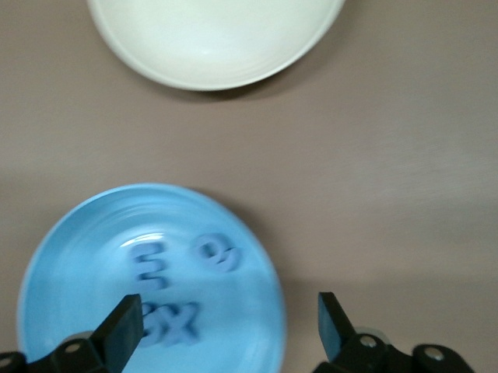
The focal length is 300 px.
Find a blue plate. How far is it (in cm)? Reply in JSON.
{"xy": [159, 241], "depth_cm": 24.3}
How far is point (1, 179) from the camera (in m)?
0.269
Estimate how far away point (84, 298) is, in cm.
24.5
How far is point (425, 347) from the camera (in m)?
0.098
